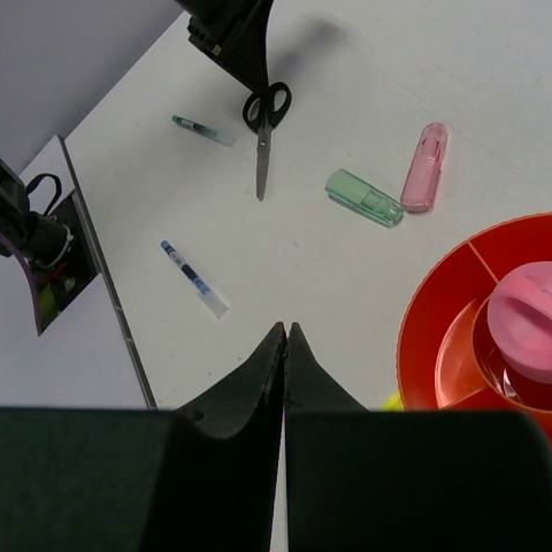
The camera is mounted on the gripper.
[INFO] est. distance the black-handled scissors seen at x=263, y=114 to the pink marker seen at x=422, y=181: 235 mm
[INFO] breadth of the pink marker seen at x=422, y=181: 24 mm
[INFO] depth reading for the black-handled scissors seen at x=263, y=114: 524 mm
[INFO] sensor-to-pink marker seen at x=422, y=181 distance: 378 mm
